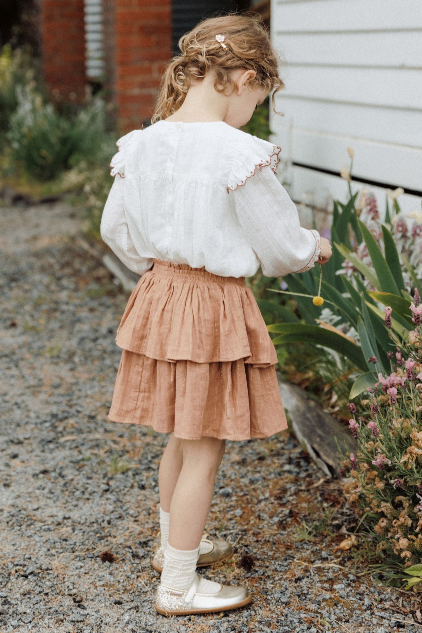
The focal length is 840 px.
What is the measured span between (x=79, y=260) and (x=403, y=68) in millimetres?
3074

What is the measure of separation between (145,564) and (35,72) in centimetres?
850

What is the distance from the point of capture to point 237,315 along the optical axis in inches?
83.5

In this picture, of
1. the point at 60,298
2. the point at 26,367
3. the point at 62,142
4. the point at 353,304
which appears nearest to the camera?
the point at 353,304

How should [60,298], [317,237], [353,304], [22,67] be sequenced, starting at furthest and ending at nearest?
[22,67]
[60,298]
[353,304]
[317,237]

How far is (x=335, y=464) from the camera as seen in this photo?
2.85 meters

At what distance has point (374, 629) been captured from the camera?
211 cm

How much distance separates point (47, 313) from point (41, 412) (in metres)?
1.40

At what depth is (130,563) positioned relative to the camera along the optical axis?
2.48 m

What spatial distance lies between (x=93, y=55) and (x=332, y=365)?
6.69m

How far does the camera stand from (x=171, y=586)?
2.20 m

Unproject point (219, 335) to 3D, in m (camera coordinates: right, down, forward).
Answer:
(0.02, 0.05, 2.12)

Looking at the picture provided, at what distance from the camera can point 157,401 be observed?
7.12 ft

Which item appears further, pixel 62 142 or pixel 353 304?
pixel 62 142

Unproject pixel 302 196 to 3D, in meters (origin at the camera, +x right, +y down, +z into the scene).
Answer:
(0.48, -0.64, 4.45)

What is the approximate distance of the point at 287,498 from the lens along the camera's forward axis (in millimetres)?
2823

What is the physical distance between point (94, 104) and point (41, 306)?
352cm

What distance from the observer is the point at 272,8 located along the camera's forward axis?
4.56 metres

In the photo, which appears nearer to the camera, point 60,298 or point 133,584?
point 133,584

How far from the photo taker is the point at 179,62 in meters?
2.13

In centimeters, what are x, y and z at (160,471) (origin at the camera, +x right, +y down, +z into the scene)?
(-14, 43, 236)

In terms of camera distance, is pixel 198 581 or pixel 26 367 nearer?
pixel 198 581

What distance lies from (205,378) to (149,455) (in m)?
1.16
